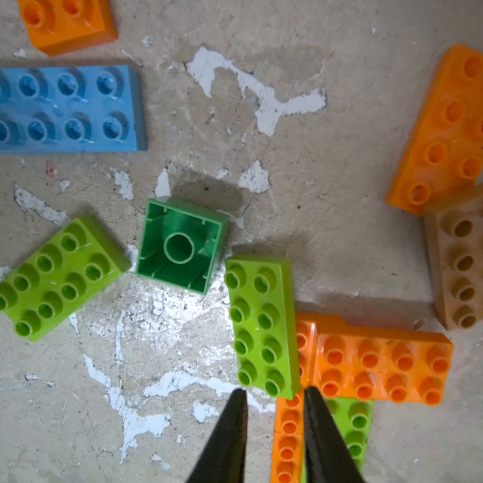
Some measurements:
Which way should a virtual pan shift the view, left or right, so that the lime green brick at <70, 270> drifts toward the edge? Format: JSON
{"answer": "right"}
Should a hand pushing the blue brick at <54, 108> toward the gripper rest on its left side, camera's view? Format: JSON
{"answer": "yes"}
